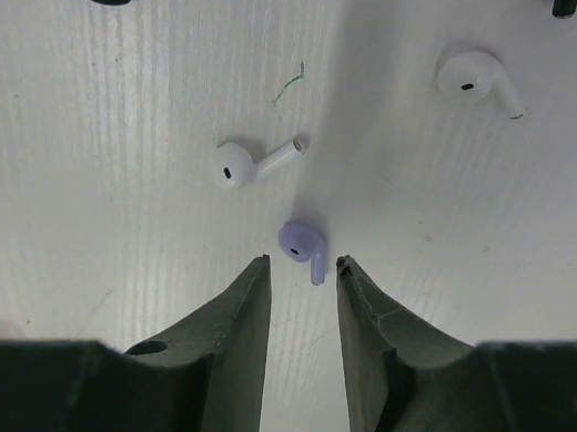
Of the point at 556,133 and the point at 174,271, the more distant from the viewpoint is the point at 174,271.
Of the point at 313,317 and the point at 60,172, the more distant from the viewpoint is the point at 313,317.
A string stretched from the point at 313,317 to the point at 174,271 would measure sixty-seven millimetres.
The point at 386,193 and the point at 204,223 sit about seventy-two millimetres from each other.
